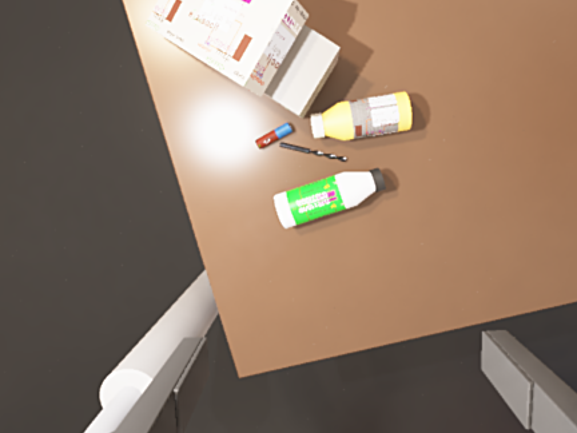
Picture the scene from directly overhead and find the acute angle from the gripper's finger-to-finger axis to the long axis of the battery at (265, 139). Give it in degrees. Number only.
27
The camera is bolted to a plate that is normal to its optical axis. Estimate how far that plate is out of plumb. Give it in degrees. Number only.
77
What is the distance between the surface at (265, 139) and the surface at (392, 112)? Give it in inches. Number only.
6
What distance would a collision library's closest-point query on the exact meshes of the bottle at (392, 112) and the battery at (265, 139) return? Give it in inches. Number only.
1
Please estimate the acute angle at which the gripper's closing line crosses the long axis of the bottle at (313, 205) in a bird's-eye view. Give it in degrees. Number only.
17
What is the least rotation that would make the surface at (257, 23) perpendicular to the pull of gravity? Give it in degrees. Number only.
30
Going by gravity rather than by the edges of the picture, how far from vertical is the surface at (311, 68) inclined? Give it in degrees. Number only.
90
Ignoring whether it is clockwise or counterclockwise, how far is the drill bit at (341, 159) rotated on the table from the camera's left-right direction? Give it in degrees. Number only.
13
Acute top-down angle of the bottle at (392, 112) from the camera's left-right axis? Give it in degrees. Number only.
10
